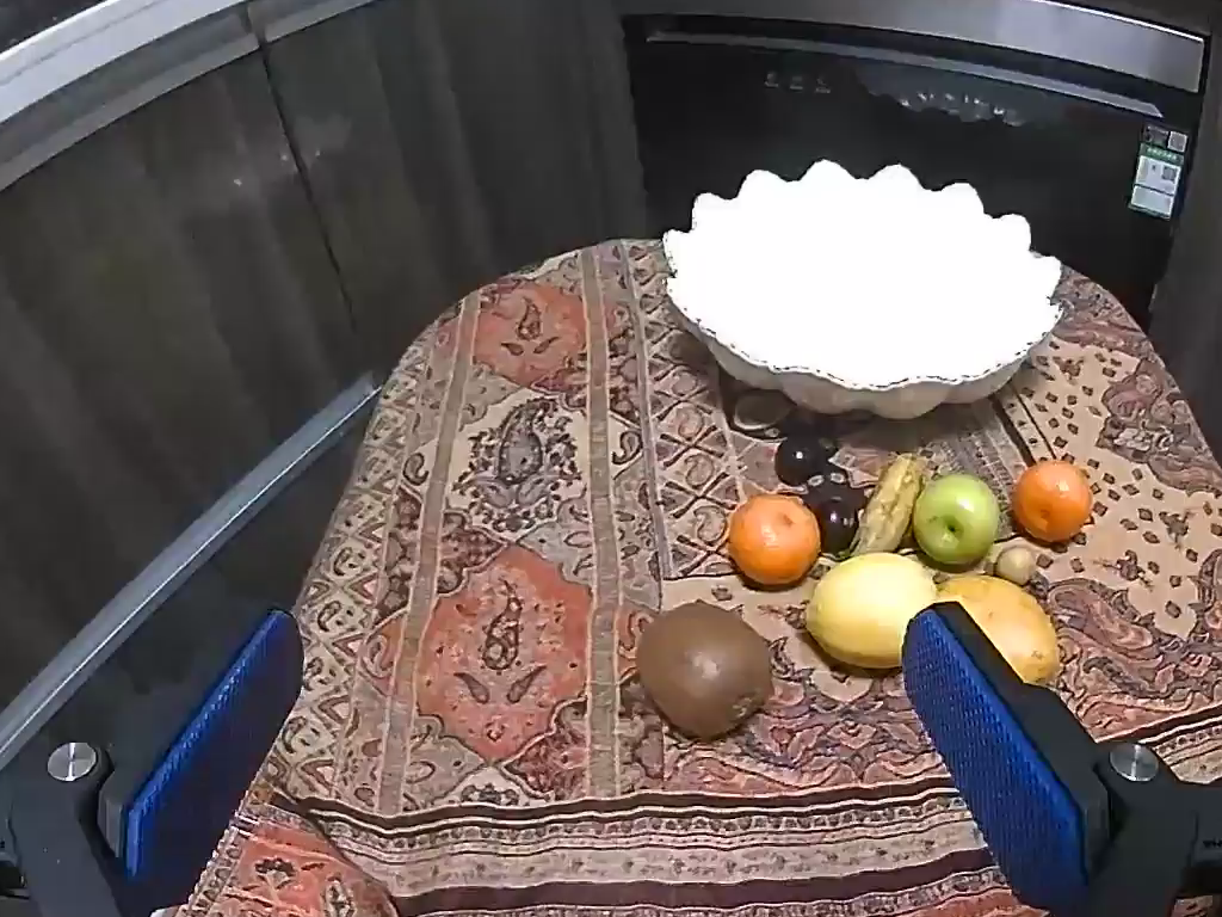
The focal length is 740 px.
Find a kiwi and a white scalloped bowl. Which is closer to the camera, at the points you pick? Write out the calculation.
Kiwi: at (704, 669), depth ≈ 29.4 cm
White scalloped bowl: at (857, 305), depth ≈ 54.1 cm
Comparison: 29.4 < 54.1
Closer: kiwi
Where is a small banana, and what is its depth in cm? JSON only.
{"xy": [893, 504], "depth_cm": 36.9}
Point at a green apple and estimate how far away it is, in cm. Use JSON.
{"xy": [955, 519], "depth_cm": 34.5}
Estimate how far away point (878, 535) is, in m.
0.36
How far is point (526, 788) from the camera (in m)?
0.30
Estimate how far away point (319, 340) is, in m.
0.60
